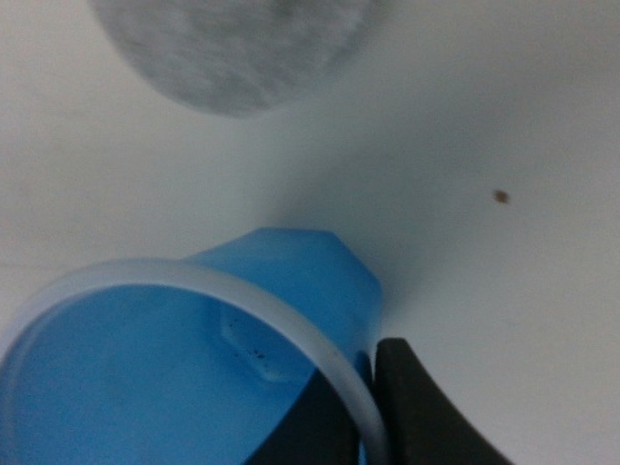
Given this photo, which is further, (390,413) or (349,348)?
(349,348)

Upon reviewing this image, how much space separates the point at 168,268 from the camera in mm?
166

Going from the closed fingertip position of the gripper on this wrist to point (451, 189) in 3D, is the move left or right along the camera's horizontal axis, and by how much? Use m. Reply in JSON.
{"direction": "right", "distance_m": 0.026}

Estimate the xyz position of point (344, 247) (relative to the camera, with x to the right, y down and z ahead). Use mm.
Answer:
(9, 4, 161)

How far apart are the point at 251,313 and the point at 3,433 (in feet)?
0.198

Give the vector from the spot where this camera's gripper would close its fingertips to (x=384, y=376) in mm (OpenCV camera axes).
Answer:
(2, -8, -18)

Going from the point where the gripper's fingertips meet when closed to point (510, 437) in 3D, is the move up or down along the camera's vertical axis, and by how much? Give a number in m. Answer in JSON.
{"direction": "down", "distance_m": 0.023}

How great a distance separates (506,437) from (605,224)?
6.3 cm

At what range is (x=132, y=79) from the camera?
0.172 meters

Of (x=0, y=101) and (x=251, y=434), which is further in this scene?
(x=0, y=101)

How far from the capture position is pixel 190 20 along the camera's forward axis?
15.4 cm

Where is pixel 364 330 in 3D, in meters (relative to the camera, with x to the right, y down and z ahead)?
(0.014, 0.026, 0.152)

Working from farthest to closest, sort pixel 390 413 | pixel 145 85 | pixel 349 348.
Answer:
1. pixel 145 85
2. pixel 349 348
3. pixel 390 413

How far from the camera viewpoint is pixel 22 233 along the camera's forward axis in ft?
0.652

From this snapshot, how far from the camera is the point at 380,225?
0.514ft

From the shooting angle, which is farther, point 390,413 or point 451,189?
point 451,189

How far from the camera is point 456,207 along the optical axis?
0.149 meters

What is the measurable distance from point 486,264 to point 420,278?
0.69 inches

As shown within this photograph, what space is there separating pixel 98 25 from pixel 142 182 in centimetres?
4.6

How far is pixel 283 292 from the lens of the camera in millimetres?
146

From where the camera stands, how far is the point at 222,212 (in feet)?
0.564

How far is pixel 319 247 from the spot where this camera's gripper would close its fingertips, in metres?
0.048

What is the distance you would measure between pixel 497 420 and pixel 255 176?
0.312ft

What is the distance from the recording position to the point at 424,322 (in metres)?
0.159

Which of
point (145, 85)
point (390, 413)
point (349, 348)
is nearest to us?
point (390, 413)

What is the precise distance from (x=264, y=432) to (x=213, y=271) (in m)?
0.044

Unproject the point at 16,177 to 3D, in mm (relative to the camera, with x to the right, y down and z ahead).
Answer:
(-96, -18, 194)
